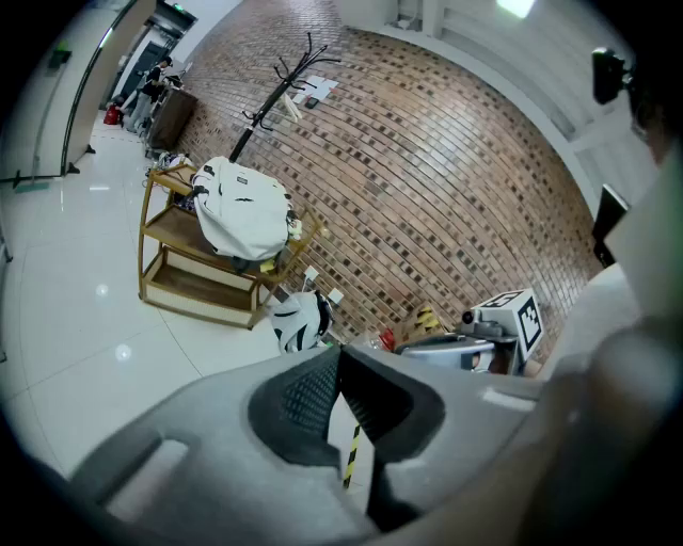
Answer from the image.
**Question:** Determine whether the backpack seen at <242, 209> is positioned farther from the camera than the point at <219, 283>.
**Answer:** No

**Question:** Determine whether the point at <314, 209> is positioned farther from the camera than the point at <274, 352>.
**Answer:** Yes

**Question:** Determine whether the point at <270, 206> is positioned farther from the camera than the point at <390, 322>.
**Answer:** No

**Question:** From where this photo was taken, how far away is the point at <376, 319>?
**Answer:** ~111.5 cm

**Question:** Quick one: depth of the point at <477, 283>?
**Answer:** ~87.8 cm

